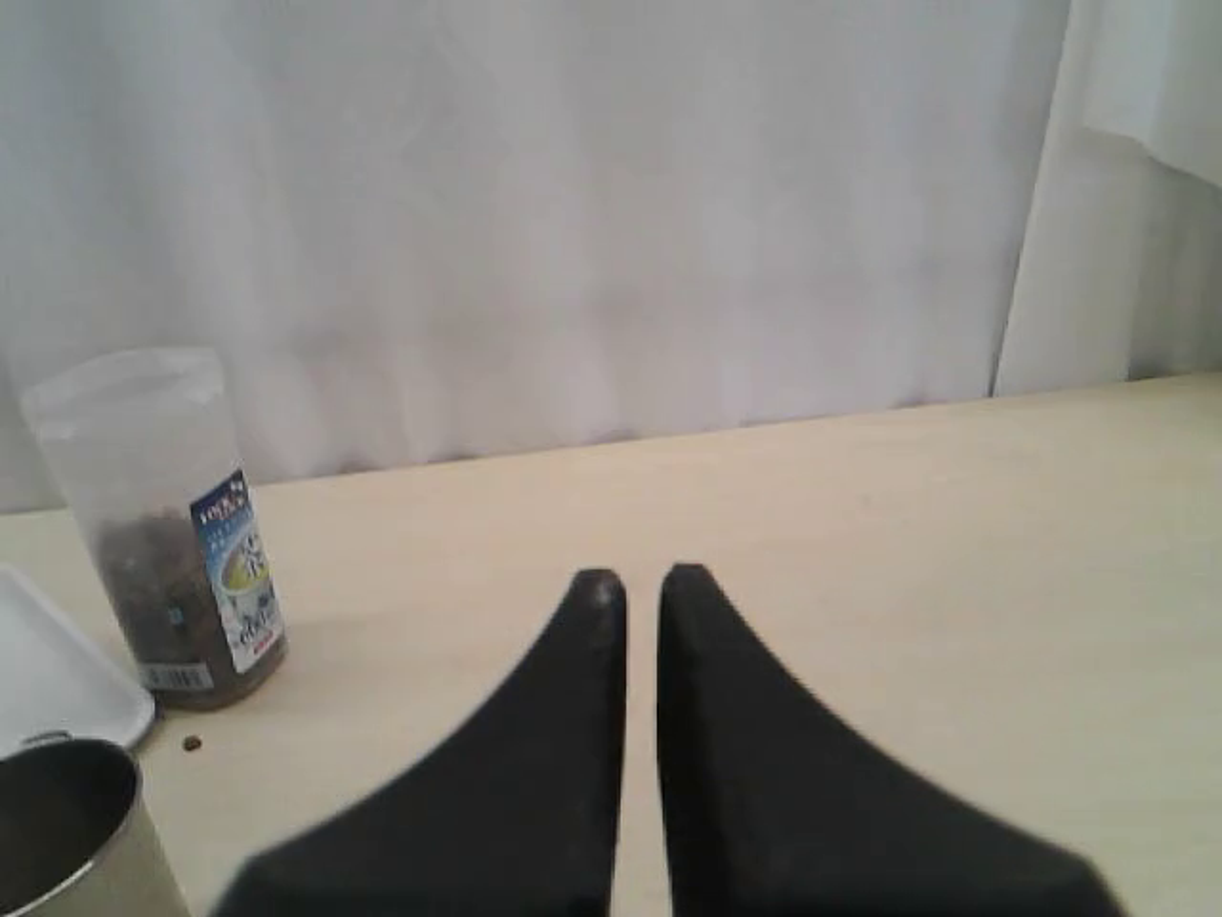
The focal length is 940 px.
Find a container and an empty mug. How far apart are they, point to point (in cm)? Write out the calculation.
Container: at (163, 526), depth ≈ 43.3 cm
Empty mug: at (67, 841), depth ≈ 34.3 cm
Gap across the image ≈ 10.4 cm
Depth gap = 43.3 - 34.3 = 9.0 cm
Distance = √(gap across the image² + depth gap²) = √(10.4² + 9.0²) = 13.8 cm
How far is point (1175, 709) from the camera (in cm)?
41.3
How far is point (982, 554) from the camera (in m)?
0.54
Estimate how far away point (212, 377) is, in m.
0.44
